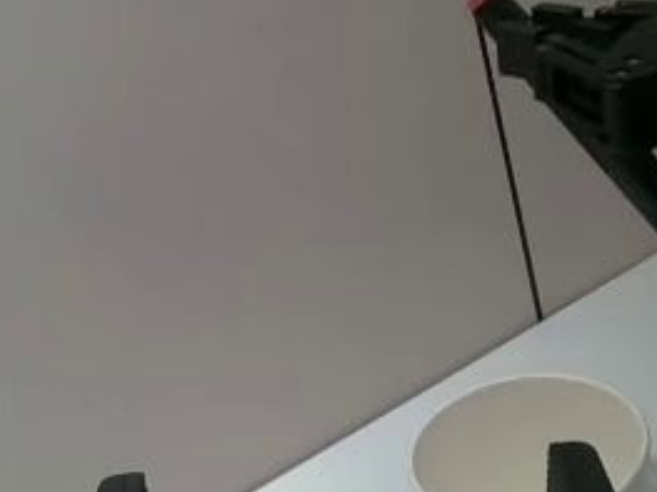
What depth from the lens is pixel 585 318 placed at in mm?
638

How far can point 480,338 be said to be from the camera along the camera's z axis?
2.049 feet

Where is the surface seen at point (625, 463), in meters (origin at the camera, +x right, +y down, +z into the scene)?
(0.106, 0.077, 0.361)

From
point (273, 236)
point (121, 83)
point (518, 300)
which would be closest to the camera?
point (121, 83)

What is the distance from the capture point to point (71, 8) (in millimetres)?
444

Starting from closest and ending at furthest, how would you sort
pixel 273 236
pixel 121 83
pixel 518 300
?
1. pixel 121 83
2. pixel 273 236
3. pixel 518 300

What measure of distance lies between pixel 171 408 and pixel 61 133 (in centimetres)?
16.0

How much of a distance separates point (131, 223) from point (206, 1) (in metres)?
0.116

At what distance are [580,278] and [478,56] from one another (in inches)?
6.96

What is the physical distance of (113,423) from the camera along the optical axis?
0.512 meters

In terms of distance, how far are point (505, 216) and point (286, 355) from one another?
0.164 metres

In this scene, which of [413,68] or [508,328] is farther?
[508,328]

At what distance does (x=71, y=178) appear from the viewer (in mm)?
466

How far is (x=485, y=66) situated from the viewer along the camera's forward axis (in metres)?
0.572

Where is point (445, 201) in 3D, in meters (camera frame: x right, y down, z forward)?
(0.069, -0.027, 0.584)

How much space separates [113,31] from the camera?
0.456 metres

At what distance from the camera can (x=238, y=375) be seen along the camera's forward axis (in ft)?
1.781

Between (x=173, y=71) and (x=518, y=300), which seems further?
(x=518, y=300)

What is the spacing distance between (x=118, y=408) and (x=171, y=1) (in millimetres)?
208

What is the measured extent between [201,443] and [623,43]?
1.094 feet

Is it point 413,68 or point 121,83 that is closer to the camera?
point 121,83

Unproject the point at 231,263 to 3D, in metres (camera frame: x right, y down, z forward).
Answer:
(-0.052, 0.009, 0.522)

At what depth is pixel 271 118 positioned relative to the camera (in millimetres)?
511
